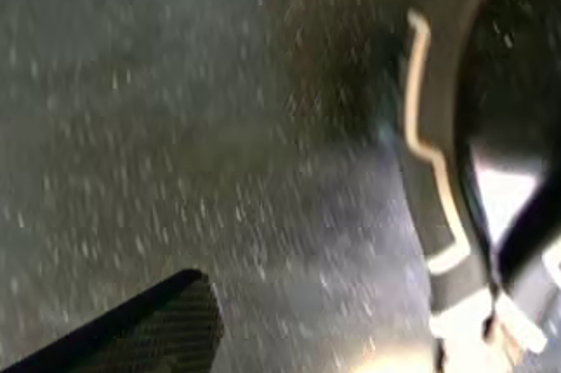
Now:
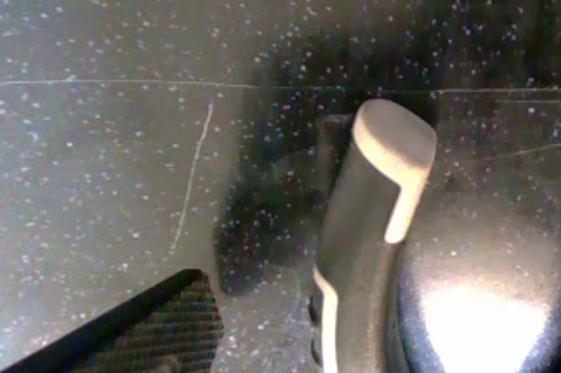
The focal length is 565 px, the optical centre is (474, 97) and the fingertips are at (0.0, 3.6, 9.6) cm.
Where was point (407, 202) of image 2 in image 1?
out of view
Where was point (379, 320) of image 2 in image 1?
[460, 47]
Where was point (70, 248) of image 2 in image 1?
[205, 9]
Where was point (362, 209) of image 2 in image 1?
out of view
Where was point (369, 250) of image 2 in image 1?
out of view
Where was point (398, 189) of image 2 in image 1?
out of view
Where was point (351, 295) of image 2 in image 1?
[441, 21]
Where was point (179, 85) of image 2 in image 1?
out of view
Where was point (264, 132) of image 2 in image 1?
out of view
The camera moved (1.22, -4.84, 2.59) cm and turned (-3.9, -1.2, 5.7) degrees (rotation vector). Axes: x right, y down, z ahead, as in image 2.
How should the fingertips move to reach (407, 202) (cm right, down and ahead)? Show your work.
In image 1: out of view, so can't triangulate
Estimated depth ≈ 7.9 cm
Right of the camera = (x - centre x) · depth / focal length = (407 - 474) · 7.9 / 565 = -0.9 cm
Down from the camera = (y - centre y) · depth / focal length = (202 - 97) · 7.9 / 565 = 1.5 cm
Offset = (right, down, depth) - fingertips = (-0.9, 1.5, 7.9) - (0.0, 3.6, 9.6) = (-0.9, -2.1, -1.7) cm
Between the fingers? no
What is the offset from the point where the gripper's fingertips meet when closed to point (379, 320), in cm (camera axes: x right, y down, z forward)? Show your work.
In image 1: (460, 47)
Lens distortion: small
With the camera's turn undone = (460, 47) rotated by (3.9, 1.2, -5.7) degrees = (465, 9)
Shift in y = 9 - 320 = -311 px
Pixels from centre = 9 - 97 = -88 px
Depth = (focal length · move down - pixels from centre · move ahead) / shift = (565 · (-4.84) - (-88) · 2.59) / (-311) = (-2734.6 - (-227.92)) / (-311) = -2506.68 / (-311) = 8.1 cm
Right of the camera = (x - centre x) · depth / focal length = (379 - 474) · 8.1 / 565 = -1.4 cm
Down from the camera = (y - centre y) · depth / focal length = (320 - 97) · 8.1 / 565 = 3.2 cm
Offset = (right, down, depth) - fingertips = (-1.4, 3.2, 8.1) - (0.0, 3.6, 9.6) = (-1.4, -0.4, -1.5) cm
Between the fingers? maybe
